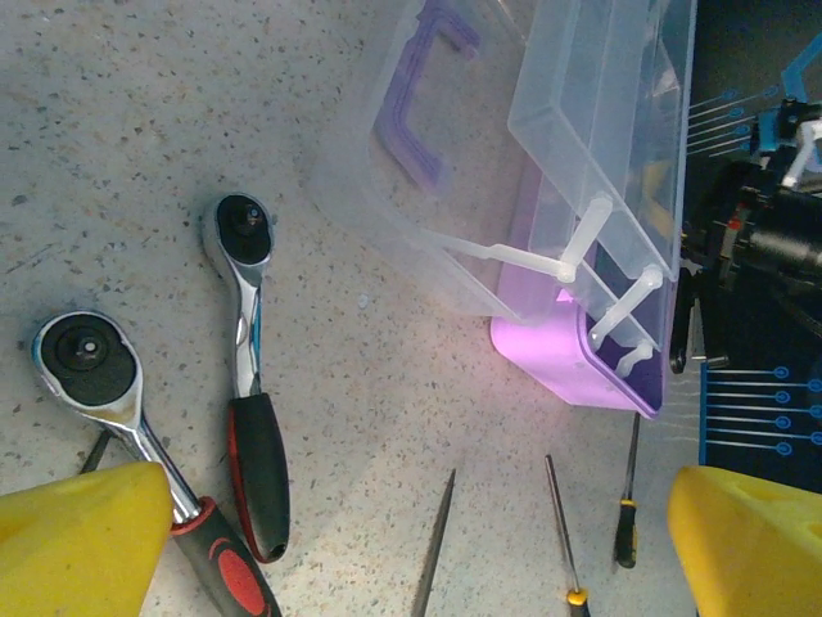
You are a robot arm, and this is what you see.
**Question:** With focus locked on the black handle seen at 254,440, does the black-yellow screwdriver seen at 578,597 sit in front of the focus or behind the focus?
**Answer:** behind the focus

**Question:** After turning this image a quarter turn counterclockwise, is the black handle seen at 254,440 below or above the black-yellow screwdriver seen at 578,597?
**Answer:** below

**Question:** Would the black handle seen at 254,440 have a bigger row number than the ratchet seen at 238,228 in an image array where row 0 is the top?
**Answer:** yes

**Question:** Does moving the black-yellow screwdriver seen at 578,597 to the image centre require decreasing its x-coordinate?
**Answer:** yes

**Question:** If the camera pans left, will the ratchet seen at 238,228 drift toward the middle of the frame?
**Answer:** yes

